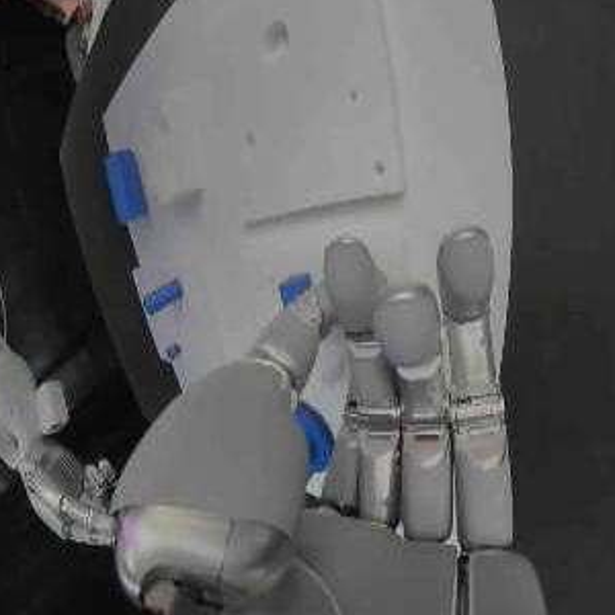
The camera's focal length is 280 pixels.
**Question:** does the point at (538, 302) exceed 6 centimetres in distance from the camera
Write 1 for yes and 0 for no.
**Answer:** 1

**Question:** Distance of the point at (160, 333) relative to the point at (431, 140)? [centimetres] Number only.
**Answer:** 32.8

**Question:** Find the depth of the point at (142, 363). [centimetres] Number only.
**Answer:** 47.6

